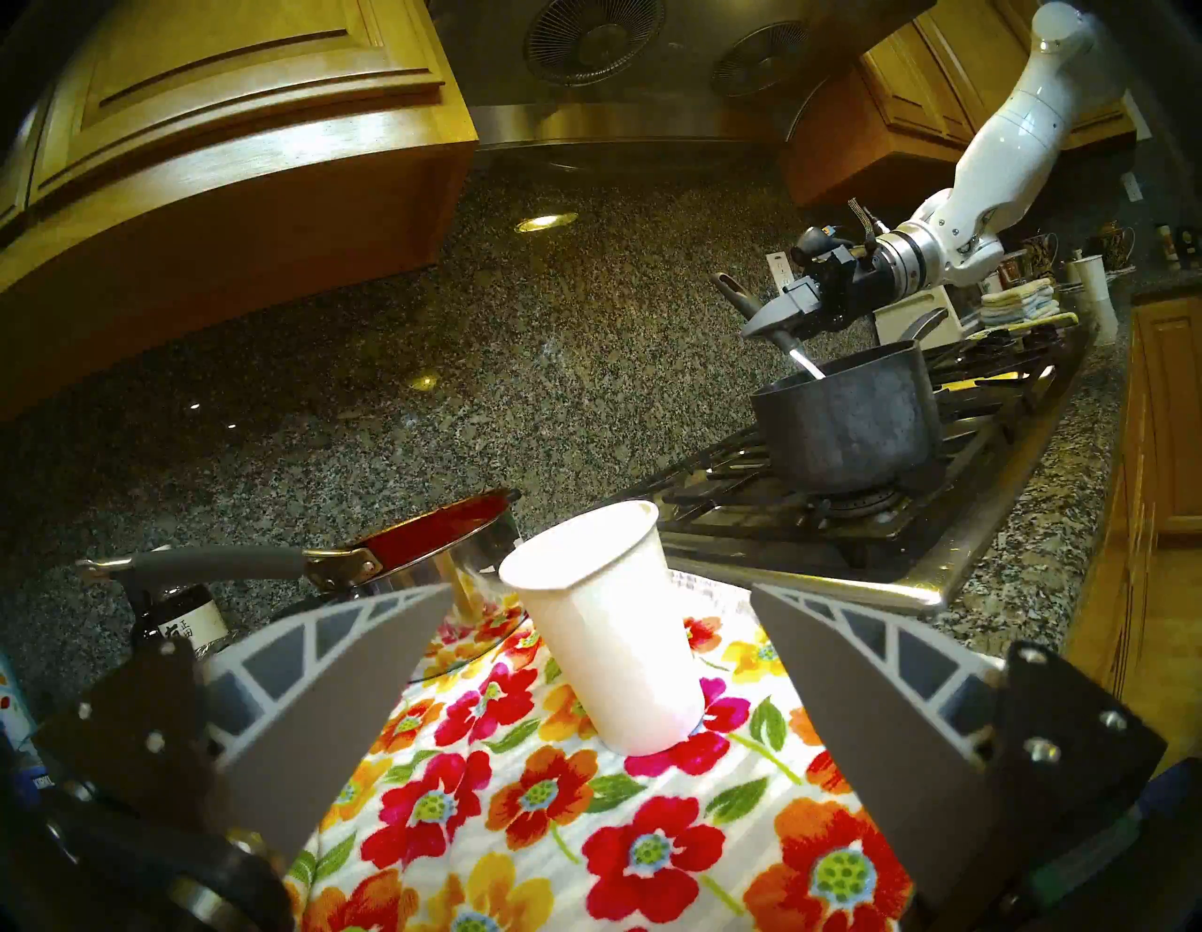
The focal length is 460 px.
Input: Grasp planning: width of the white paper cup in cm? Use a full sentence.
Output: The breadth of the white paper cup is about 6.7 centimetres.
Input: Let me know the length of the white paper cup. In cm, please. Use a full sentence.
Output: The length of the white paper cup is about 12.8 centimetres.
Input: Which has more distance from the camera: the dark grey pot or the white paper cup? Use a full sentence.
Output: In this photo, of the white paper cup and the dark grey pot, the more distant one is the dark grey pot.
